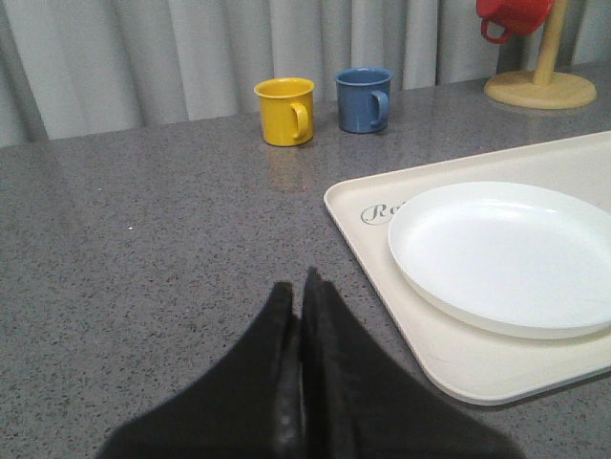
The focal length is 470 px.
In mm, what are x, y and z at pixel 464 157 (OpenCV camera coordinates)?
(172, -55, 510)

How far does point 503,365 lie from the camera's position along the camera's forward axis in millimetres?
288

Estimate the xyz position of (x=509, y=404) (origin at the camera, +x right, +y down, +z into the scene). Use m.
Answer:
(0.115, 0.111, 0.266)

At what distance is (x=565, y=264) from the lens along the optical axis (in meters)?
0.361

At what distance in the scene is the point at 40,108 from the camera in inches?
25.92

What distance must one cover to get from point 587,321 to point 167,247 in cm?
33.0

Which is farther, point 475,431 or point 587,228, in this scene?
point 587,228

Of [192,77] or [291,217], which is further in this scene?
[192,77]

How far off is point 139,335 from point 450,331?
214mm

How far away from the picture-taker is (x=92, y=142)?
660 millimetres

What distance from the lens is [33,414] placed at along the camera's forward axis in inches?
11.12

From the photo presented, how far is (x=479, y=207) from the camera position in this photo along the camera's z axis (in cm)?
43.4

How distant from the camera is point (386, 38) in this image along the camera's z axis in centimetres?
73.3

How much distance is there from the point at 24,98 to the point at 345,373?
0.737 meters

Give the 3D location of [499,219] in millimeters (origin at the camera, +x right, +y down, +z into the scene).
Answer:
(173, 10, 420)

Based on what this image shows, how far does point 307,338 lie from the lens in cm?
10.9

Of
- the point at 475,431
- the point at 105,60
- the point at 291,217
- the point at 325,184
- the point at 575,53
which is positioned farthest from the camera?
the point at 575,53

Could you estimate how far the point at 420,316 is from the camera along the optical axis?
0.328 meters

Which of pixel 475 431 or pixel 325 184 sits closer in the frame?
pixel 475 431

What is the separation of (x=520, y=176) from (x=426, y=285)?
21.4 centimetres

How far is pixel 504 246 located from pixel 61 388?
0.340 meters

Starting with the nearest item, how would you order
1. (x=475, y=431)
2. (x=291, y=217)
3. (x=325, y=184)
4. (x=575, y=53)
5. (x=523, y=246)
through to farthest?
(x=475, y=431), (x=523, y=246), (x=291, y=217), (x=325, y=184), (x=575, y=53)

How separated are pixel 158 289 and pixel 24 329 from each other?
0.097m
